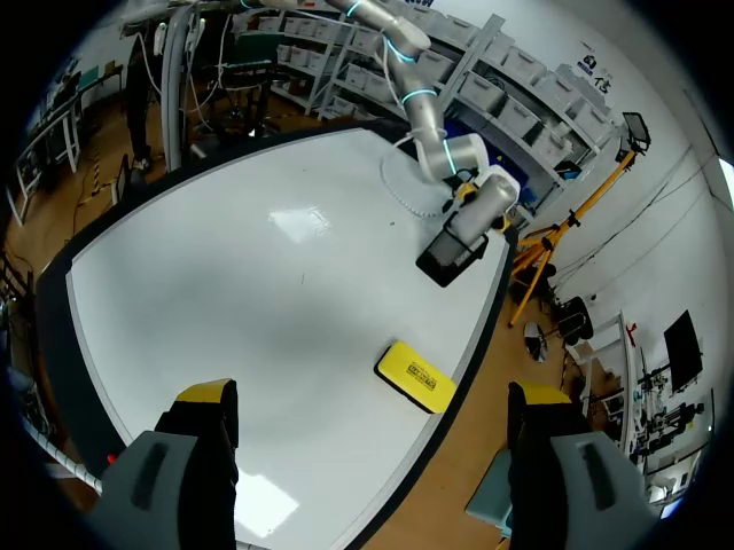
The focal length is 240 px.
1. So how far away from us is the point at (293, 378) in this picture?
25.3 cm
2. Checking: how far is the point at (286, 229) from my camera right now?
36.1 cm
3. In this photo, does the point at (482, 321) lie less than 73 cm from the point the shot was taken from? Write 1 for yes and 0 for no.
1
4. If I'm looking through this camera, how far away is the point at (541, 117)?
117.2 cm
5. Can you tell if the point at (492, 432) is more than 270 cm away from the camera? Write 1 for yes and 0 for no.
0
